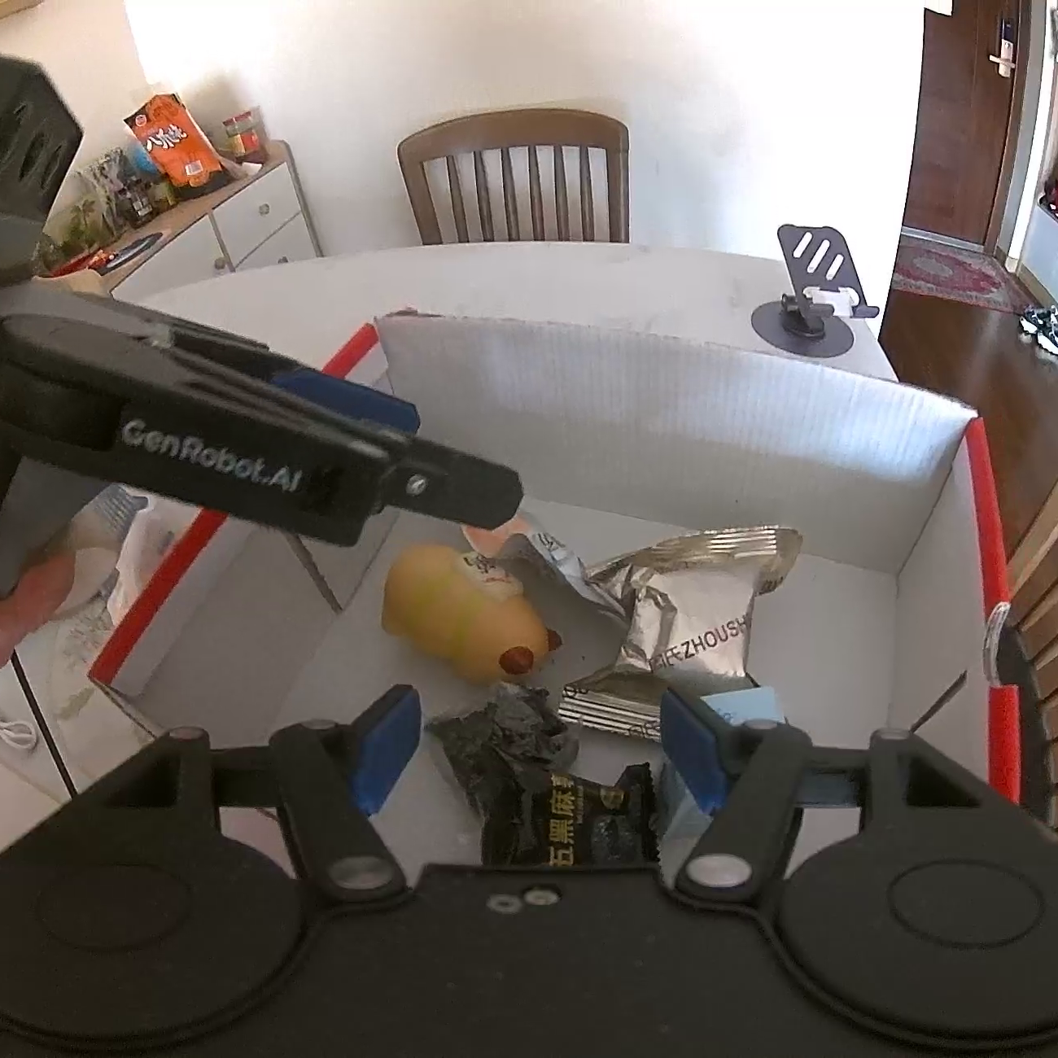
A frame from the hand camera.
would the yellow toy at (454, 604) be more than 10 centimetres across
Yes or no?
No

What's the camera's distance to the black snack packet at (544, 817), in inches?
The depth is 7.4 inches.

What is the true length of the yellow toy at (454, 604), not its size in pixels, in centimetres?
7.7 centimetres.

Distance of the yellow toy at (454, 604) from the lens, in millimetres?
Looks like 241 millimetres.

